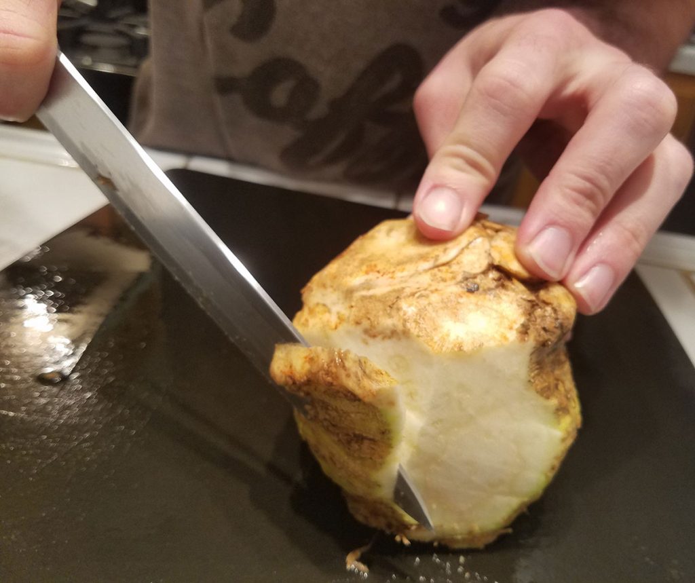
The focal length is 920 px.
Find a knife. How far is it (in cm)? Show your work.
Location: (178, 233)
Edges: (50, 84), (429, 525)
Size in the image = sqrt((429 - 50)^2 + (525 - 84)^2) = 581 px
True size: about 18.0 cm
Depth = focal length * true size / size in the image = 920 * 18.0 / 581 = 28.5 cm
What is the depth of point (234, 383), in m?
0.332
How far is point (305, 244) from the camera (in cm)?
40.4
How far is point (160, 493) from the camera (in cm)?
29.3
